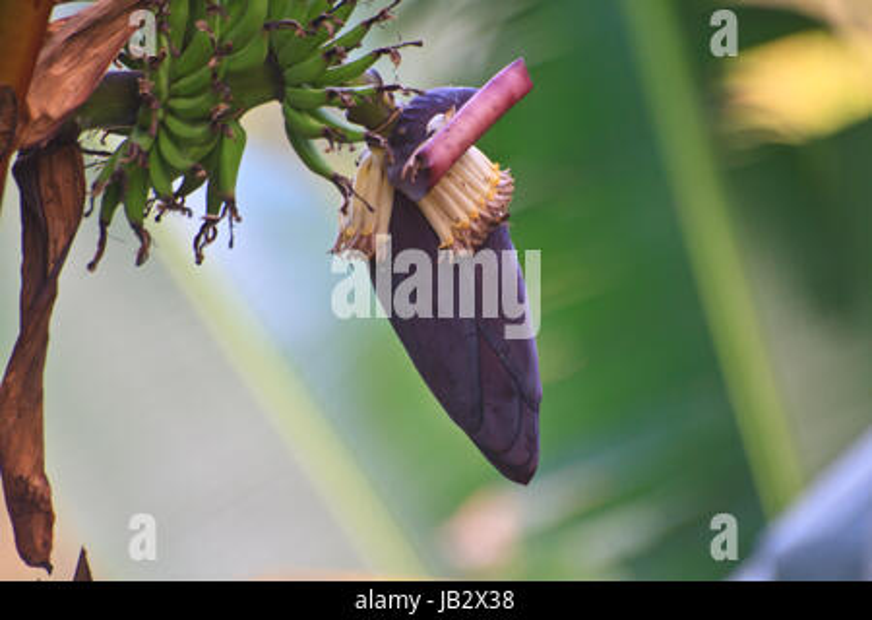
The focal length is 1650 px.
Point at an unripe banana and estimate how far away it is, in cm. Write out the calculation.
Location: (194, 53)
Edges: (177, 78), (208, 33)
Span in pixels = √((208 − 177)² + (78 − 33)²) = 55 px
Real span ≈ 3.8 cm
Depth = focal length × real span / span in pixels = 1650 × 3.8 / 55 = 114.0 cm
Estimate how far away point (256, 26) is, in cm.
117.2
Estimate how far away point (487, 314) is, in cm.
124.8
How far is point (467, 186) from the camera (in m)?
1.222
